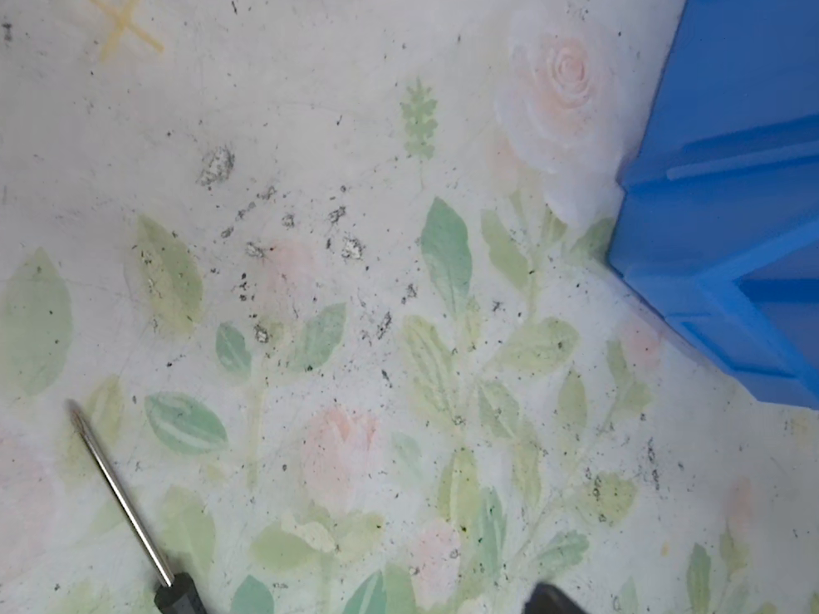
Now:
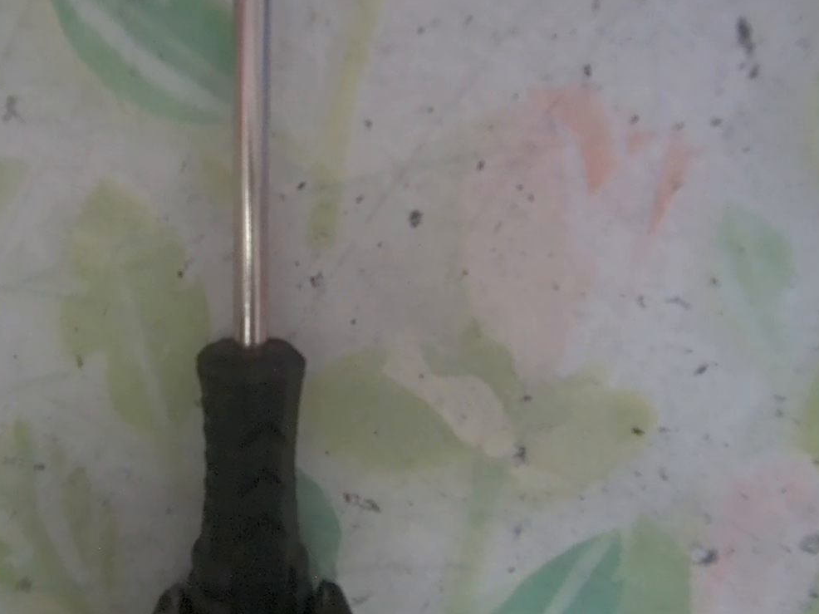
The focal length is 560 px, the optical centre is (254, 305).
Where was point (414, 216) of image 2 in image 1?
[284, 466]
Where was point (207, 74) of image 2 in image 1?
[205, 435]
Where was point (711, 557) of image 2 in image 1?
[417, 571]
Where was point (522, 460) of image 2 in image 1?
[338, 550]
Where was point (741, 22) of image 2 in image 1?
[382, 370]
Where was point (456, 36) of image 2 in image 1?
[289, 400]
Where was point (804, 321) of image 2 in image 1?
[429, 467]
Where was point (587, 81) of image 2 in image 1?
[336, 403]
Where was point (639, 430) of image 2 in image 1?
[379, 526]
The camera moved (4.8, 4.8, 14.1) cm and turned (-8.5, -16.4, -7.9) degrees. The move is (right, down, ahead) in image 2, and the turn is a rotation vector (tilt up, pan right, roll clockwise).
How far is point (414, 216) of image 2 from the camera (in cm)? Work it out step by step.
Same point in image 1: (284, 466)
Lens distortion: small, but non-square pixels can throw off triangulation
Depth ≈ 9.1 cm
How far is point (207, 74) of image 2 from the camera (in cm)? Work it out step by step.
Same point in image 1: (205, 435)
Lens distortion: small, but non-square pixels can throw off triangulation
Depth ≈ 8.3 cm
